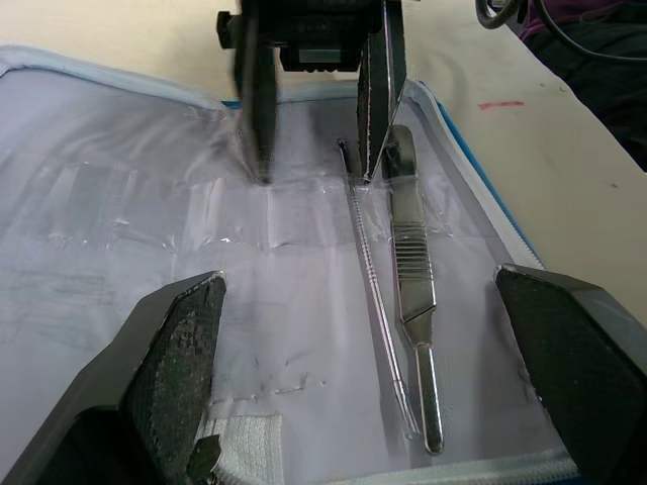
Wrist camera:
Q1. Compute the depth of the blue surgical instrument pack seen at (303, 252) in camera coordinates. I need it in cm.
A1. 10.8 centimetres

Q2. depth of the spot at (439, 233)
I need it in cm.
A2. 11.1 centimetres

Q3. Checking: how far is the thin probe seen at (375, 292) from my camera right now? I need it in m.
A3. 0.099 metres

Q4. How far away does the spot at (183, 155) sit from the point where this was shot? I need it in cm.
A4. 13.8 centimetres

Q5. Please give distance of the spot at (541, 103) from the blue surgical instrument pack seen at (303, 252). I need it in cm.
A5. 13.8 centimetres

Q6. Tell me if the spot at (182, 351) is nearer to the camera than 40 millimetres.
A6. no

